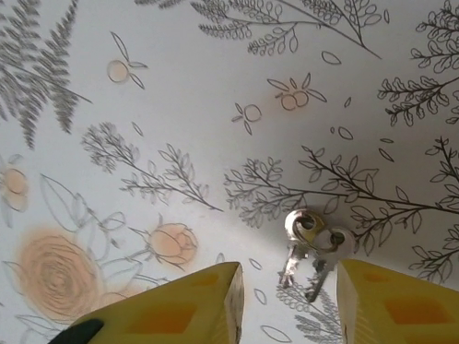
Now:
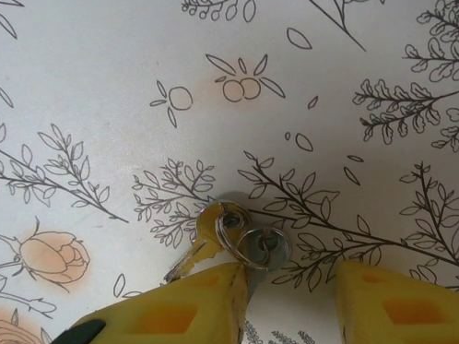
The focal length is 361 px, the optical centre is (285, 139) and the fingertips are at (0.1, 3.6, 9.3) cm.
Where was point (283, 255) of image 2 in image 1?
[341, 226]
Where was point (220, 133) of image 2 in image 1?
[283, 134]
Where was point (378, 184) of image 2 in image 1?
[408, 159]
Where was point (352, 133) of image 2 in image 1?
[381, 121]
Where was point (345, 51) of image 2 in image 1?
[365, 61]
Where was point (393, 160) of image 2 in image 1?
[417, 138]
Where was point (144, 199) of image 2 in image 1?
[232, 192]
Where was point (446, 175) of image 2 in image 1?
out of view
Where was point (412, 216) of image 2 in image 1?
[441, 182]
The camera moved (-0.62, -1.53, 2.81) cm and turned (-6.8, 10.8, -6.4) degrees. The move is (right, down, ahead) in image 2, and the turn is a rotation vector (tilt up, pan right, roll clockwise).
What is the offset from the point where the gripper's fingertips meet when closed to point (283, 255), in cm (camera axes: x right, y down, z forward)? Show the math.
Same point in image 1: (341, 226)
Lens distortion: small
With the camera's turn undone = (341, 226) rotated by (6.8, -10.8, 6.4) degrees = (265, 183)
Disparity in y = 183 - 255 = -72 px
Pixels from centre = 183 - 139 = 44 px
Depth = (focal length * move down - pixels from centre * move ahead) / disparity = (361 * (-1.53) - 44 * 2.81) / (-72) = (-552.33 - 123.64) / (-72) = -675.97 / (-72) = 9.4 cm
Right of the camera = (x - centre x) * depth / focal length = (283 - 285) * 9.4 / 361 = -0.1 cm
Down from the camera = (y - centre y) * depth / focal length = (255 - 139) * 9.4 / 361 = 3.0 cm
Offset = (right, down, depth) - fingertips = (-0.1, 3.0, 9.4) - (0.1, 3.6, 9.3) = (-0.2, -0.6, 0.1) cm
Between the fingers? yes
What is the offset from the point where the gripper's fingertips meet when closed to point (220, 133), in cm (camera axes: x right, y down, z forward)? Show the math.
Same point in image 1: (283, 134)
Lens distortion: small
With the camera's turn undone = (283, 134) rotated by (6.8, -10.8, 6.4) degrees = (217, 86)
Disparity in y = 86 - 133 = -47 px
Pixels from centre = 86 - 139 = -53 px
Depth = (focal length * move down - pixels from centre * move ahead) / disparity = (361 * (-1.53) - (-53) * 2.81) / (-47) = (-552.33 - (-148.93)) / (-47) = -403.4 / (-47) = 8.6 cm
Right of the camera = (x - centre x) * depth / focal length = (220 - 285) * 8.6 / 361 = -1.5 cm
Down from the camera = (y - centre y) * depth / focal length = (133 - 139) * 8.6 / 361 = -0.1 cm
Offset = (right, down, depth) - fingertips = (-1.5, -0.1, 8.6) - (0.1, 3.6, 9.3) = (-1.6, -3.7, -0.7) cm
Between the fingers? no
